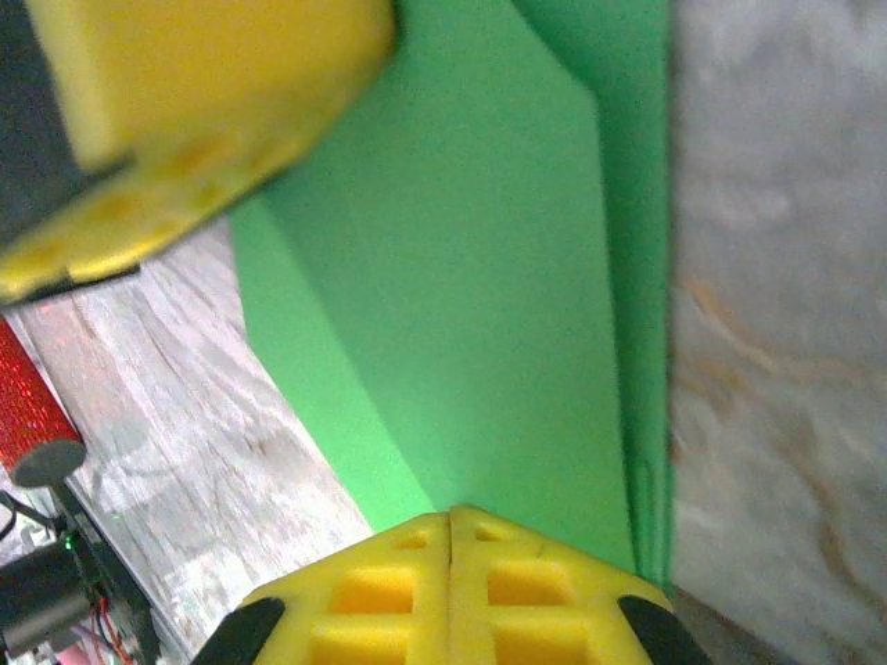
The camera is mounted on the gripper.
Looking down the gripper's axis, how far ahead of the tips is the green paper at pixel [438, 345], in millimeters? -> ~8 millimetres
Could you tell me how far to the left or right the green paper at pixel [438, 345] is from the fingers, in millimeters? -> 2 millimetres to the left
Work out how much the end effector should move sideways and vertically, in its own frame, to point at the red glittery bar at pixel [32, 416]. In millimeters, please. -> 251 millimetres to the left, 113 millimetres down
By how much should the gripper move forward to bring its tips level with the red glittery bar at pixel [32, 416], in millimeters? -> ~205 millimetres
